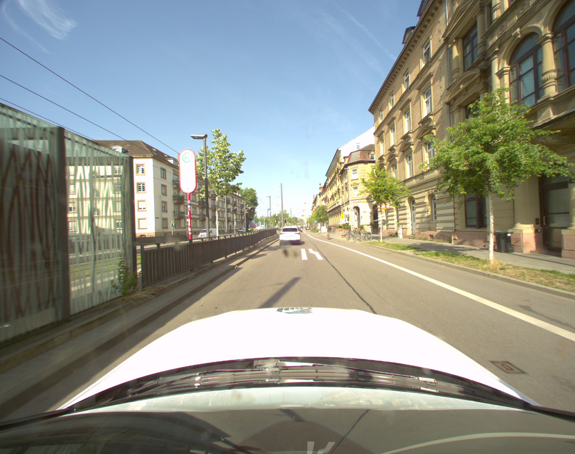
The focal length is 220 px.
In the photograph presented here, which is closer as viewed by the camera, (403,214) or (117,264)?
(117,264)

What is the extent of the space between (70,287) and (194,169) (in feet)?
15.0

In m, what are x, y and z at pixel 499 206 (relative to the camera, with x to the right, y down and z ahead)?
(9.94, -0.90, 10.30)

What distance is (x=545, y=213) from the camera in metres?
8.71

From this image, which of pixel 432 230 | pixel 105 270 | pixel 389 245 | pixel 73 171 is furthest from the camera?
pixel 432 230

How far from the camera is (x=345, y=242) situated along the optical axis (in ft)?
66.3

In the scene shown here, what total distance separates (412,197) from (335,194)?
133ft

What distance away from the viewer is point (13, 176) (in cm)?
255

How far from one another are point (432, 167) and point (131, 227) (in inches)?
426

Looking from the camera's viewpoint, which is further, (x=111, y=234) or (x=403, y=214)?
(x=403, y=214)

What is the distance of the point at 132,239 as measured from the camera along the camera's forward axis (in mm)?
4181

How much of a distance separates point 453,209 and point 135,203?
53.7 ft

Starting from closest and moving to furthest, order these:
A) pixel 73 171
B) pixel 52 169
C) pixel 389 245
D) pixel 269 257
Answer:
1. pixel 52 169
2. pixel 73 171
3. pixel 269 257
4. pixel 389 245

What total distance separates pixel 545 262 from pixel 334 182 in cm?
5571

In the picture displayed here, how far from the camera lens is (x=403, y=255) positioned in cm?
1118

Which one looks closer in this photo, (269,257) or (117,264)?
(117,264)

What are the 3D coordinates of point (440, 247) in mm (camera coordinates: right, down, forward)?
(8391, 1226, 12112)

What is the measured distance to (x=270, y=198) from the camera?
81.5 feet

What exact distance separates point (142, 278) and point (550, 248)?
14.1 m

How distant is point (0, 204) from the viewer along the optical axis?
8.00 feet

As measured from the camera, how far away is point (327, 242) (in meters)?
20.3

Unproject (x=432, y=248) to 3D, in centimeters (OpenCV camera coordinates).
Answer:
(800, 127, 1222)

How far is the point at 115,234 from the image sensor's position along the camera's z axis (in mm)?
3822
